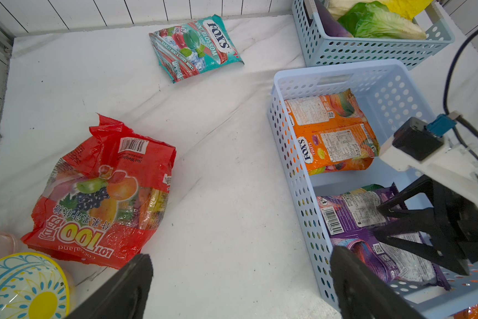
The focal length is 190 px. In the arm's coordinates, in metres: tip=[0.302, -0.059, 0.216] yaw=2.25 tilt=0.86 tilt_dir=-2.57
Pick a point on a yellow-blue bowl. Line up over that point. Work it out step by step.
Yellow-blue bowl: at (13, 286)
Where the gripper would land: (214, 243)
Error right in the image ≈ -0.240 m
Error up in the image ≈ -0.043 m
Image right, in the arm's axes = (cos(yaw), sin(yaw)) = (cos(2.25), sin(2.25)) = (-0.628, 0.778)
Image up, in the arm's axes = (-sin(yaw), cos(yaw)) = (-0.778, -0.628)
Move = error right · image right + error up · image up = -0.240 · (-0.628, 0.778) + (-0.043) · (-0.778, -0.628) = (0.184, -0.160) m
New position = tip + move = (0.302, -0.059) + (0.184, -0.160) = (0.486, -0.219) m
Length of the move = √(0.184² + (-0.160)²) = 0.244 m
Lined up before moving (within 0.02 m)? 0.244 ≥ 0.02, so no
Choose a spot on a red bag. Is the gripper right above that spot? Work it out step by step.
Red bag: at (102, 195)
Where the gripper would land: (214, 243)
Error right in the image ≈ -0.140 m
Error up in the image ≈ 0.053 m
Image right, in the arm's axes = (cos(yaw), sin(yaw)) = (cos(2.25), sin(2.25)) = (-0.628, 0.778)
Image up, in the arm's axes = (-sin(yaw), cos(yaw)) = (-0.778, -0.628)
Move = error right · image right + error up · image up = -0.140 · (-0.628, 0.778) + 0.053 · (-0.778, -0.628) = (0.047, -0.142) m
New position = tip + move = (0.302, -0.059) + (0.047, -0.142) = (0.349, -0.201) m
Length of the move = √(0.047² + (-0.142)²) = 0.150 m
Lined up (within 0.02 m)? 0.150 ≥ 0.02, so no
